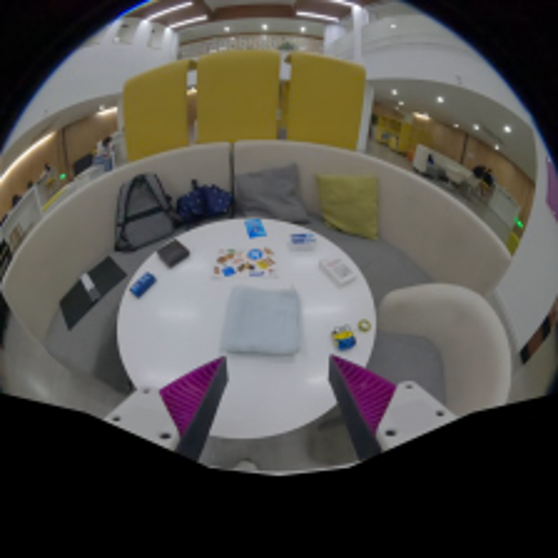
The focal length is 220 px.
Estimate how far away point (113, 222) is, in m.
1.10
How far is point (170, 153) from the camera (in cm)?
113.2
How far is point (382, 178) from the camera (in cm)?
117.0
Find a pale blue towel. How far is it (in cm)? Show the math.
Position in the image: (257, 320)
Edges: (226, 319), (298, 323)
Span in the image = sqrt((298 - 226)**2 + (323 - 319)**2) = 72 px
True span ~ 19.1 cm
Distance from the camera = focal length * true span / span in the image = 220 * 19.1 / 72 = 58.4 cm
